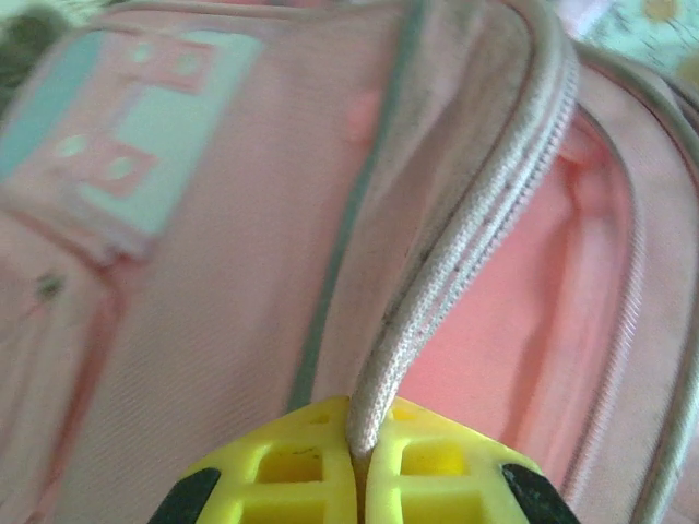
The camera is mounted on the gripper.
The spot at 2,131 is how far from the camera? No need to be exact. Spell it out.
Answer: Twenty-five centimetres.
Can you tell me whether the spot at 429,453 or the spot at 0,281 is closer to the camera?
Answer: The spot at 429,453.
Please tell me the depth of the spot at 523,474 as seen from the camera. No need to be exact. Spell it out.
Answer: Six centimetres.
Estimate the extra distance from the camera to the spot at 43,391 compared with the spot at 315,456. No need to be exact. Spell it out.
Answer: Thirteen centimetres.
Would you say the spot at 70,20 lies more than 30 centimetres from where the camera is? Write 1 for yes and 0 for no.
Answer: 1
